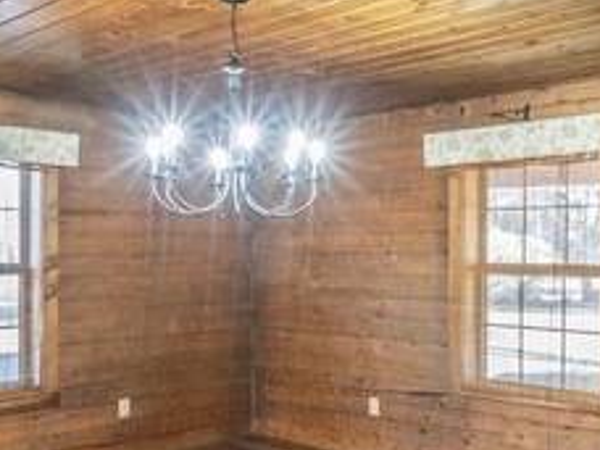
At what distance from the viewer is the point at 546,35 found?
141 inches

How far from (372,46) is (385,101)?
135 centimetres

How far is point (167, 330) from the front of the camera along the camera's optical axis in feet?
19.2

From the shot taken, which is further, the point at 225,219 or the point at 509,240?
the point at 225,219

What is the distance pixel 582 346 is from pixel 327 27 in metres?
2.30

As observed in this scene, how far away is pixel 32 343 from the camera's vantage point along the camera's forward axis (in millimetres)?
5267

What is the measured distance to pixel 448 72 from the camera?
4375mm

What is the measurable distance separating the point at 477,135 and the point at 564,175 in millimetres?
560

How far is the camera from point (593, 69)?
4.19 meters

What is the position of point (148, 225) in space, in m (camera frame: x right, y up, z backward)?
(-1.01, 0.00, -5.76)

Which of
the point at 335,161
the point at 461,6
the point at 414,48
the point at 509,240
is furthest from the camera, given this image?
the point at 335,161

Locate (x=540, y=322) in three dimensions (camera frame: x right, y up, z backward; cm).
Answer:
(141, -57, -472)

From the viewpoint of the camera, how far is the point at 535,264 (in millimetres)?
4746

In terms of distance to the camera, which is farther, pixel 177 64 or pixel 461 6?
pixel 177 64

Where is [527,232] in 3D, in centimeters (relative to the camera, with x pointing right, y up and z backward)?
(136, -5, -481)

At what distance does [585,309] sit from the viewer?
14.7 feet

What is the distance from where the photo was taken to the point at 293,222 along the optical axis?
6117mm

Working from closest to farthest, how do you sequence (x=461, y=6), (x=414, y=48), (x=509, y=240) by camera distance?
(x=461, y=6)
(x=414, y=48)
(x=509, y=240)

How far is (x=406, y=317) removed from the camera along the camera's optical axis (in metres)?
5.34

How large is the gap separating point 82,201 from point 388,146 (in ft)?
6.55

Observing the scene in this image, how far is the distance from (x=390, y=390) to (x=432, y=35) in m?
2.60

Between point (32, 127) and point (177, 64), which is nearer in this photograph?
point (177, 64)

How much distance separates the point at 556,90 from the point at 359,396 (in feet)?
7.93
